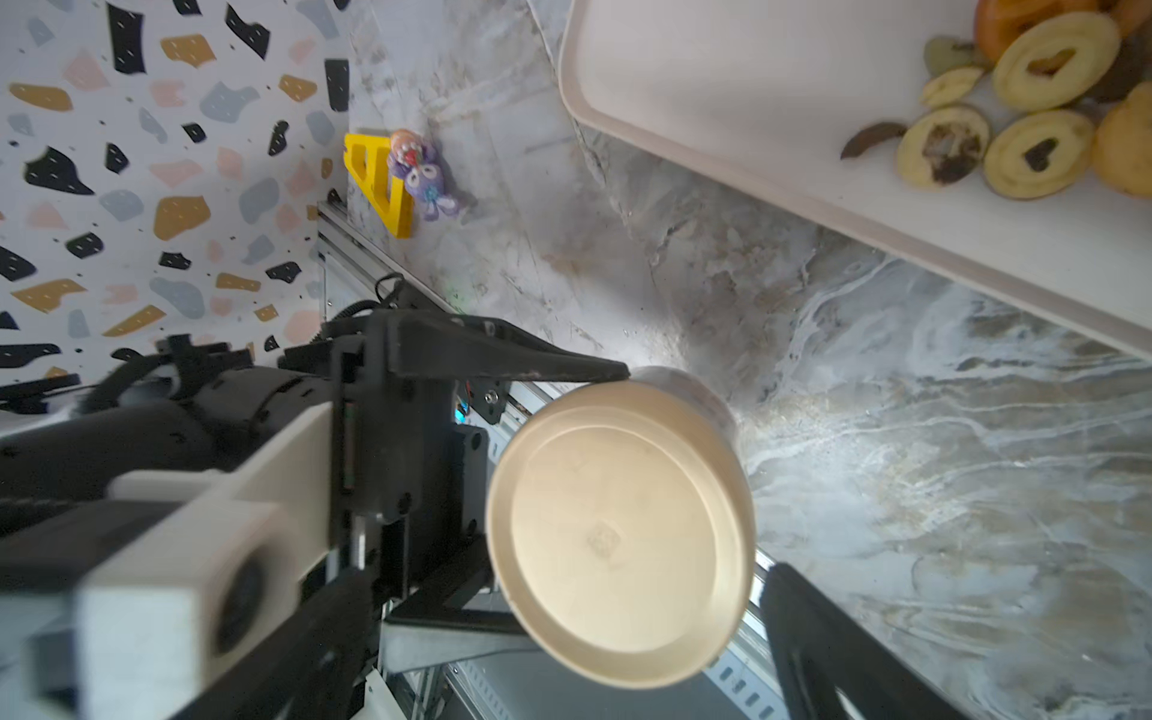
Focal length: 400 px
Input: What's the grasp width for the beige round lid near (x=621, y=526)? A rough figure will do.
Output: Maybe 3in.
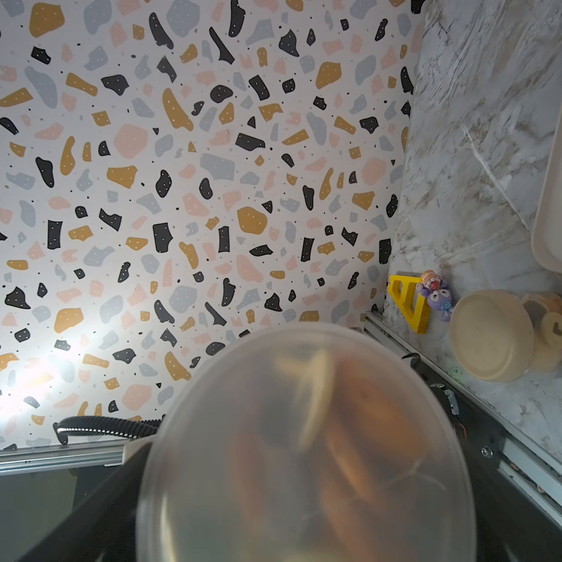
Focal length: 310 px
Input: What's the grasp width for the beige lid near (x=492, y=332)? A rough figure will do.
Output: Maybe 3in.
